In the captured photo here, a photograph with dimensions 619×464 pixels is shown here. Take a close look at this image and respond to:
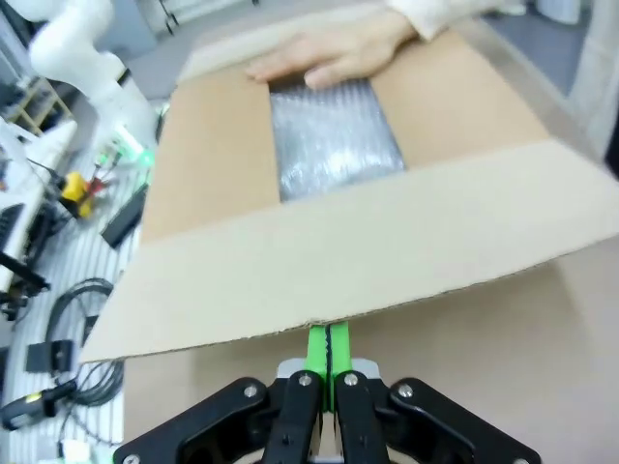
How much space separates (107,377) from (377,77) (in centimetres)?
57.1

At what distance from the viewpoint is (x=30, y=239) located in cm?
67.7

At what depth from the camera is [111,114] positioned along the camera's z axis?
65.5 cm

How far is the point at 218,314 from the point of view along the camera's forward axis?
16.6cm

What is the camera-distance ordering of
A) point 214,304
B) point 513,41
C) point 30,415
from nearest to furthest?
point 214,304
point 30,415
point 513,41

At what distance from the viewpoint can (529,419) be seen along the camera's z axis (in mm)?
217

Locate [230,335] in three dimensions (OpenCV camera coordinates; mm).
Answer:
(-36, 44, 154)

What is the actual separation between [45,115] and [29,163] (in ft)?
7.926

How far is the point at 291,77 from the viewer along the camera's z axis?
13.78 inches

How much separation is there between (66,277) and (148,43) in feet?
11.682

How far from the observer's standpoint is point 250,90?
33.9cm

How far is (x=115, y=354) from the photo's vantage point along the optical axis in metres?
0.163

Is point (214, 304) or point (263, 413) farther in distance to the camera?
point (214, 304)

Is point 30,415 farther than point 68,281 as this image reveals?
No

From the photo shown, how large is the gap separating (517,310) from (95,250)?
0.732m

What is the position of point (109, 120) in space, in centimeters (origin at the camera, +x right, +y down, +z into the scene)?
(-44.9, -26.8, 66.5)

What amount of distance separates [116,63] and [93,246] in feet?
1.302

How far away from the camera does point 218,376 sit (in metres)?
0.299

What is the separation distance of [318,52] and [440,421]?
33.2cm

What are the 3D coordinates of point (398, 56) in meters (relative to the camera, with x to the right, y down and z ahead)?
(0.092, -0.192, 0.326)

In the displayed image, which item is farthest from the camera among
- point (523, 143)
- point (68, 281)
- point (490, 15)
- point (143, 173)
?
point (490, 15)

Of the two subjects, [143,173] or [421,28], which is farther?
[143,173]

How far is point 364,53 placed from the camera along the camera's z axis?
1.009 feet
